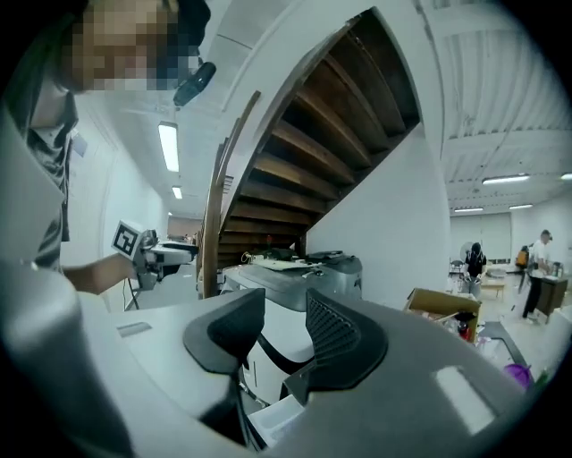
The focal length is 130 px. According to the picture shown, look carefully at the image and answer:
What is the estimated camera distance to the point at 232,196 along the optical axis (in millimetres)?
1084

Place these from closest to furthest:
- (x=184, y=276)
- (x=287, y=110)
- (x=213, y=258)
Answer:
(x=287, y=110), (x=213, y=258), (x=184, y=276)

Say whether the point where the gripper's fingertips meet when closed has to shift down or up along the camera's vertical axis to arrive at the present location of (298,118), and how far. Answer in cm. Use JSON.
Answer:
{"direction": "up", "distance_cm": 78.5}

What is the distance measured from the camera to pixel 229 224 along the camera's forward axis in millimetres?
1446

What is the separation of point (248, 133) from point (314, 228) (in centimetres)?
148.7

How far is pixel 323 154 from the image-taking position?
3.529 ft

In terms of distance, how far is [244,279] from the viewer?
0.70m

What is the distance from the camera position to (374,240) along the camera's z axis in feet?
4.27

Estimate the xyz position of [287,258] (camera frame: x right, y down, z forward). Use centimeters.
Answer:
(0.4, 44.0, 167.0)

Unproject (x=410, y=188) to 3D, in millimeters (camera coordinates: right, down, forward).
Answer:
(1229, -356, 1041)

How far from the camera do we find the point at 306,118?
79.3 cm

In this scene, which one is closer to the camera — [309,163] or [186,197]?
[309,163]

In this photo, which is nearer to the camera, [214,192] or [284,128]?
[284,128]

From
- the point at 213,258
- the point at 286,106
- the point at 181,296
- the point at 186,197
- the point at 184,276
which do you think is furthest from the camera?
the point at 186,197

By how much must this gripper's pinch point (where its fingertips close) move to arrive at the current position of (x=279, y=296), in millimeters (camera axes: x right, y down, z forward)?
(-27, 267, 448)

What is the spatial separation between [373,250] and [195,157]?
120.63 inches

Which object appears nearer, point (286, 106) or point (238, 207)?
point (286, 106)

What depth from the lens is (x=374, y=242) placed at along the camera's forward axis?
1300 mm

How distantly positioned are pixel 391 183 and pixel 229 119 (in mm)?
1766

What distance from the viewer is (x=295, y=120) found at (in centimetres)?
81.7

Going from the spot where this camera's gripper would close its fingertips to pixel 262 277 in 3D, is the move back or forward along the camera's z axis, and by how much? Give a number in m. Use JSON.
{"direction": "forward", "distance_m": 0.569}

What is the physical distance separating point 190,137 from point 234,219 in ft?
4.67

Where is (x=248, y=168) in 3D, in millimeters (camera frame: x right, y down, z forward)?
(-279, -396, 906)

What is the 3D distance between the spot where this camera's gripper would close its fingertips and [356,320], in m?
0.07

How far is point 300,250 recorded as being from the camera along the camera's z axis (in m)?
2.15

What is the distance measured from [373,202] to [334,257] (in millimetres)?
752

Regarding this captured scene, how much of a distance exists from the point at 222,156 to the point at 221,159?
77 mm
